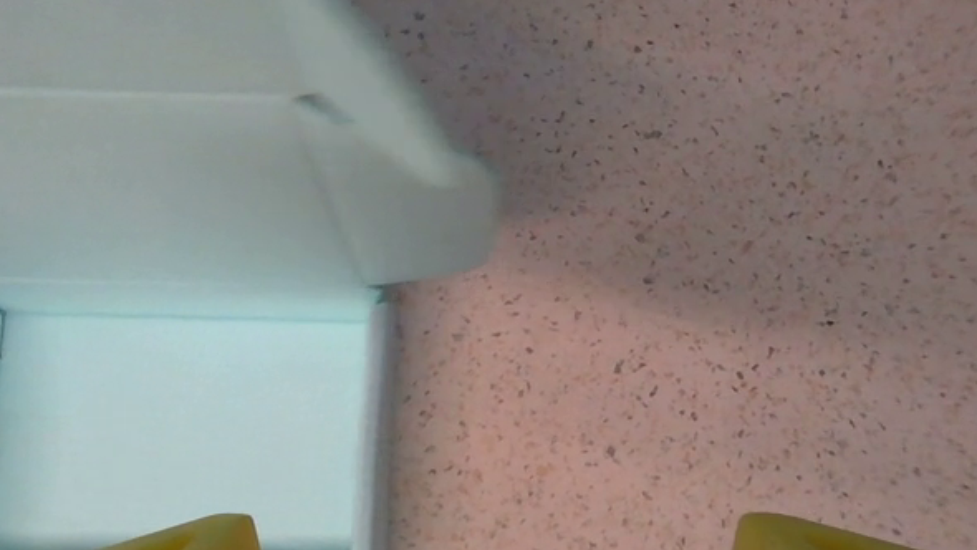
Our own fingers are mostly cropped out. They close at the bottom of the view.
How far sideways must you move the gripper to be aligned with the box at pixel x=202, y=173?
(A) right by 0.06 metres
(B) left by 0.06 metres
B
Using the camera on the wrist, should the hand be nudged up or down to point right at the box?
(A) up
(B) down
A
